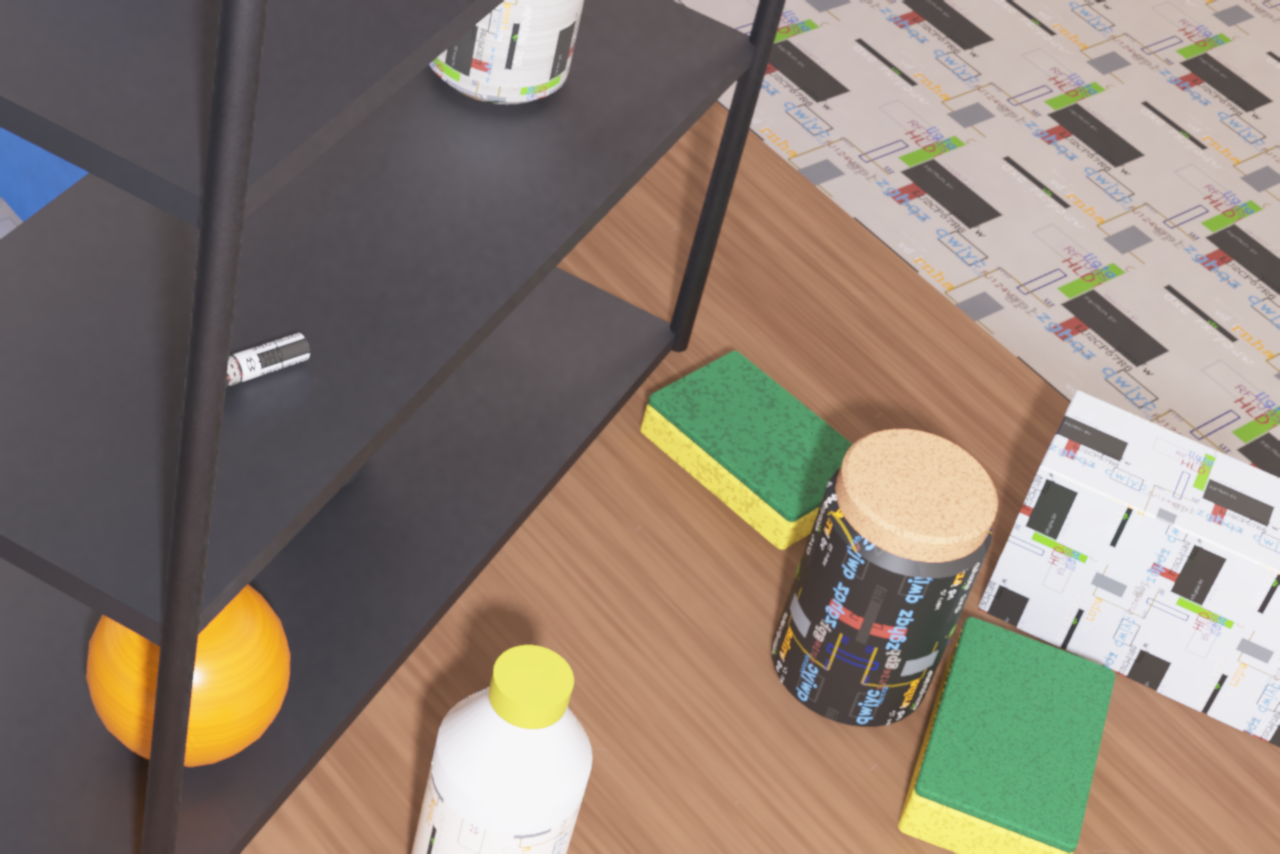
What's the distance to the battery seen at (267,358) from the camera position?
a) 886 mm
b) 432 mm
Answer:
a) 886 mm
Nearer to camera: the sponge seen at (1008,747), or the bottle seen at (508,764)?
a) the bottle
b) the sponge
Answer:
a) the bottle
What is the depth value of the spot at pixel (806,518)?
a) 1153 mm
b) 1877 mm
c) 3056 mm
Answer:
a) 1153 mm
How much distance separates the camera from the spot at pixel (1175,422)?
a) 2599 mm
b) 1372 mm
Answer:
a) 2599 mm
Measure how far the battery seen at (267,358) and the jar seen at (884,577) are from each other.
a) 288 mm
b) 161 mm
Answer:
a) 288 mm
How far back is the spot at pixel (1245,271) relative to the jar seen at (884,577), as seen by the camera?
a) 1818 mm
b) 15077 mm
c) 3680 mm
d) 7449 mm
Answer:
a) 1818 mm
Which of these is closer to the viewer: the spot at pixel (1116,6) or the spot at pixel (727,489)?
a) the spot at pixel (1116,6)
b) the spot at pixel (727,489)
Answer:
b) the spot at pixel (727,489)
